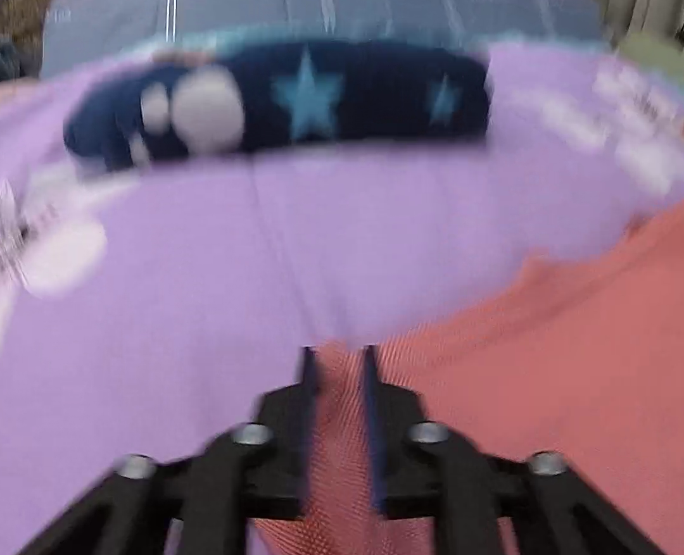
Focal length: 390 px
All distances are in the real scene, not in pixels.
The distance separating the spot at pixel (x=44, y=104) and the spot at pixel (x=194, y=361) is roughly 18 in.
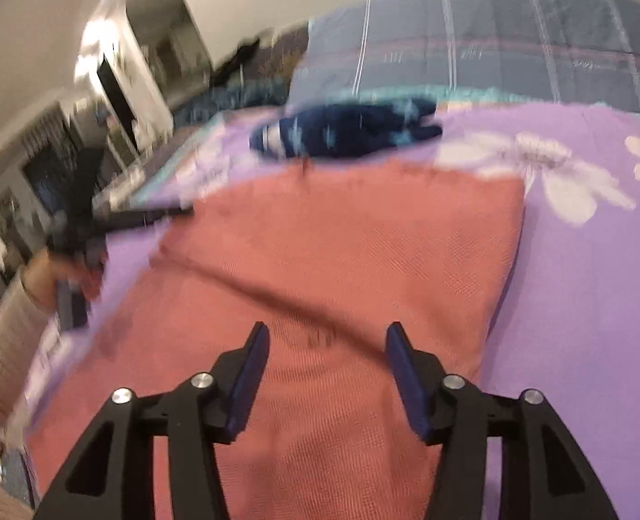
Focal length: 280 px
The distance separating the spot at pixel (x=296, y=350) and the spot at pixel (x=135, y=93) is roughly 144 in.
